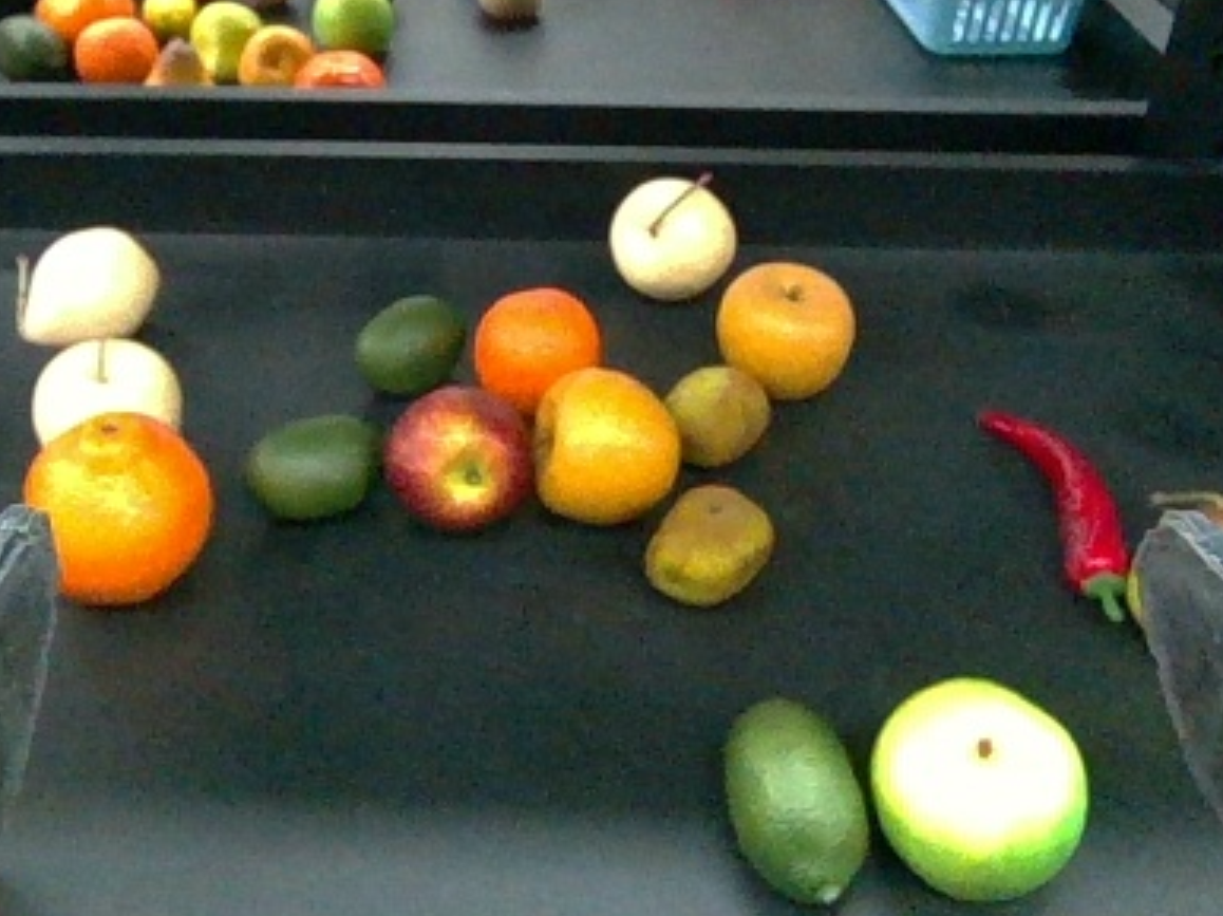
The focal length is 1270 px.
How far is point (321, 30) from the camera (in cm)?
131.8
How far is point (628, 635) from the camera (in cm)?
64.6
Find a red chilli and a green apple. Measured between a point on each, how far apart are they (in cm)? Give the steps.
Red chilli: at (1094, 537), depth ≈ 67.5 cm
Green apple: at (980, 790), depth ≈ 50.4 cm
Offset across the image ≈ 14.5 cm
Depth offset = 67.5 - 50.4 = 17.1 cm
Distance = √(offset across the image² + depth offset²) = √(14.5² + 17.1²) = 22.4 cm
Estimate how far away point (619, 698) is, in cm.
61.1
